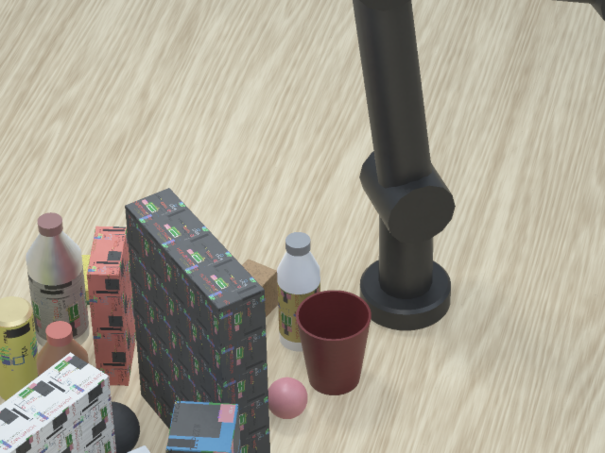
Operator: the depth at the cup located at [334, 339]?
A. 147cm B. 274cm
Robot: B. 274cm
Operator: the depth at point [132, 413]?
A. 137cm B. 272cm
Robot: B. 272cm
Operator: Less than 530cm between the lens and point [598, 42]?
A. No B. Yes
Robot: B. Yes
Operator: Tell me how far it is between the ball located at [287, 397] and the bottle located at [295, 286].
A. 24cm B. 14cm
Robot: B. 14cm
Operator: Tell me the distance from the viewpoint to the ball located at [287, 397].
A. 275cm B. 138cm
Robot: A. 275cm
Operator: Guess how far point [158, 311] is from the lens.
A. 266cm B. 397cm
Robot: A. 266cm
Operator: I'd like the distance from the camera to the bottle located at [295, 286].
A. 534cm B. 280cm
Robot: B. 280cm
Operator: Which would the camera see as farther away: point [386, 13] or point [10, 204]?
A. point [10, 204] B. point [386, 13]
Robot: A. point [10, 204]
